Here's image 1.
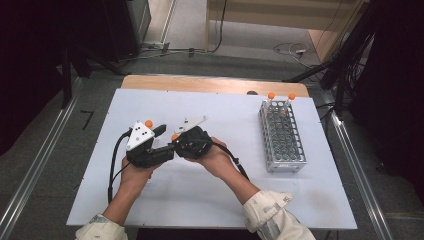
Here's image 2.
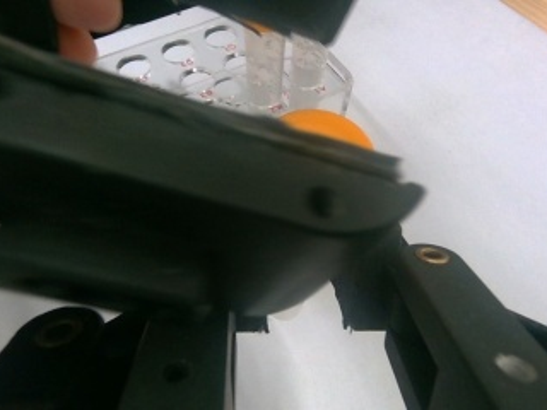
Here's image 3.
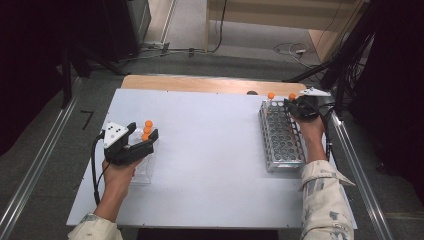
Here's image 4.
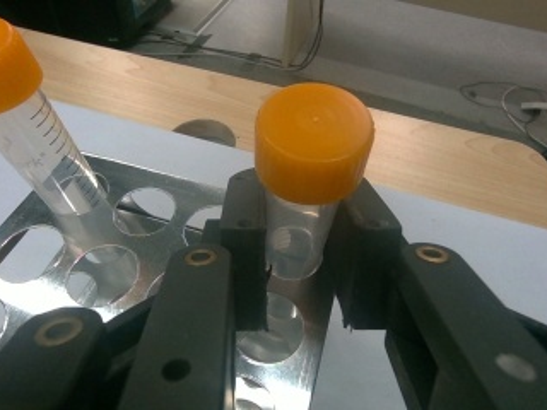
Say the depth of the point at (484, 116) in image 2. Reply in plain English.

Looks like 25.9 cm.

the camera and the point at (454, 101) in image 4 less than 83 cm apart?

no

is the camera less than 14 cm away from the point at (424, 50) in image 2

no

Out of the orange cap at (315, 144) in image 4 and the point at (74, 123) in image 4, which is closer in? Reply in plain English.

Looks like the orange cap at (315, 144) in image 4.

